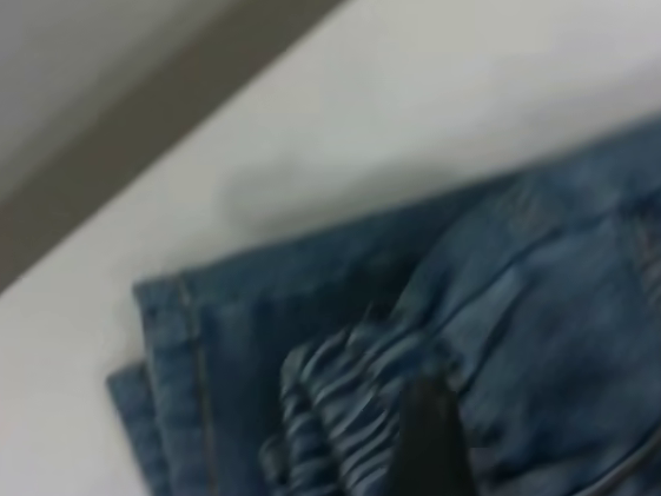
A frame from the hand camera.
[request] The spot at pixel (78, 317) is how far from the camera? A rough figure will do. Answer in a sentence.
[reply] From the viewpoint of this photo, the spot at pixel (78, 317) is 11 inches away.
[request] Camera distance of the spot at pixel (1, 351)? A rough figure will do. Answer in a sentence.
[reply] The depth of the spot at pixel (1, 351) is 11 inches.
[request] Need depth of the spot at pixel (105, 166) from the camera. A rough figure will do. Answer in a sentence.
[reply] The estimated depth of the spot at pixel (105, 166) from the camera is 11 inches.
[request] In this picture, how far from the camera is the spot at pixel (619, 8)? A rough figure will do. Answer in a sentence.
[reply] The camera sees the spot at pixel (619, 8) at a depth of 11 inches.
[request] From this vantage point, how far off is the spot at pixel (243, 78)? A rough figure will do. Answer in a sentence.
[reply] The depth at the spot at pixel (243, 78) is 11 inches.
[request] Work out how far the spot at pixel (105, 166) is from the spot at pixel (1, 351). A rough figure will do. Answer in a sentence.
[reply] Going straight from the spot at pixel (105, 166) to the spot at pixel (1, 351) covers 3 inches.
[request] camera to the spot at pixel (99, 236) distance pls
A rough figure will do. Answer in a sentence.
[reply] The distance from the camera to the spot at pixel (99, 236) is 11 inches.
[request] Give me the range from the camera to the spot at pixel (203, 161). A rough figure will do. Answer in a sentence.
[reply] The depth of the spot at pixel (203, 161) is 11 inches.
